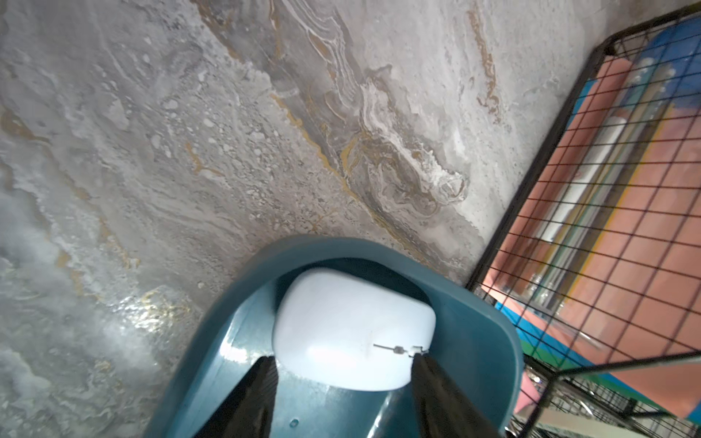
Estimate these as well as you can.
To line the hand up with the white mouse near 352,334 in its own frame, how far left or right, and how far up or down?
0.5 cm to the right / 2.3 cm down
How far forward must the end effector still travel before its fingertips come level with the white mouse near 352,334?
~3.2 cm
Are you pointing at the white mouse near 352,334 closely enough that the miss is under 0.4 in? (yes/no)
no
